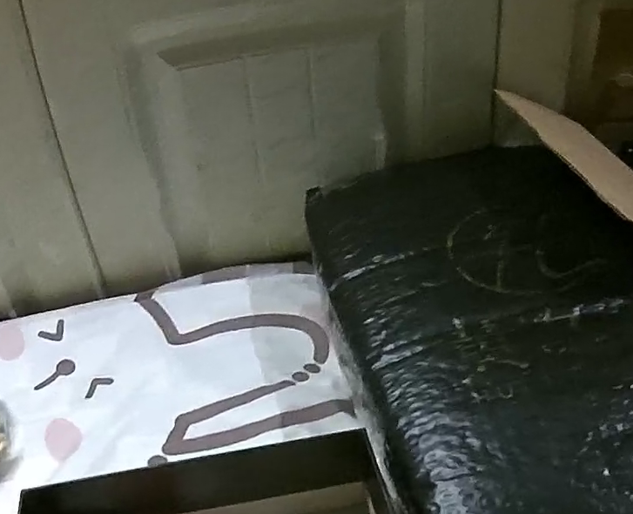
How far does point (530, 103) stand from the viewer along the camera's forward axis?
0.51m

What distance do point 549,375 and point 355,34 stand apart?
29.2 centimetres

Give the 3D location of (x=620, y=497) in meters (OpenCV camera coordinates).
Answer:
(0.146, 0.112, 0.271)

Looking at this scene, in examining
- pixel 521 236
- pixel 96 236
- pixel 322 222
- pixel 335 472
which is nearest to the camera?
pixel 335 472

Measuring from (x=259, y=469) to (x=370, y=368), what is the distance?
0.284 ft

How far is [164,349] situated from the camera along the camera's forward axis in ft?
1.65

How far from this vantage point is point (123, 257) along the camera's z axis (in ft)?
1.81

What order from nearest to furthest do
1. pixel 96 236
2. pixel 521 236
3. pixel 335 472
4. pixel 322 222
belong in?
pixel 335 472
pixel 521 236
pixel 322 222
pixel 96 236

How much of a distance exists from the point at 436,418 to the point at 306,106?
0.28 meters

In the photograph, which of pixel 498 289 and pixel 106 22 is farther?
pixel 106 22

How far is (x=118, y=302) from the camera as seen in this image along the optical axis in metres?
0.55

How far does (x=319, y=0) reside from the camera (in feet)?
1.50

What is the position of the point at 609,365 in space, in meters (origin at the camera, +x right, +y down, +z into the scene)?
(0.162, 0.056, 0.331)

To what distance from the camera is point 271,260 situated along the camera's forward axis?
1.902 ft

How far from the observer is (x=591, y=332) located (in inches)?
13.82

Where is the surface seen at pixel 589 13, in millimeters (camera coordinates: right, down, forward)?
(220, -216, 489)

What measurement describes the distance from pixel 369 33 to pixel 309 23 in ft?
0.15

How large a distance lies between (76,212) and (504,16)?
377 mm

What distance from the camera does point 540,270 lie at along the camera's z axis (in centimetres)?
39.8

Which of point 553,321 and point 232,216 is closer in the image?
point 553,321

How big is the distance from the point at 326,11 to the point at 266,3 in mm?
44

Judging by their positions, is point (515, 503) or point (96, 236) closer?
point (515, 503)

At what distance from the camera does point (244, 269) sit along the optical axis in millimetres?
567
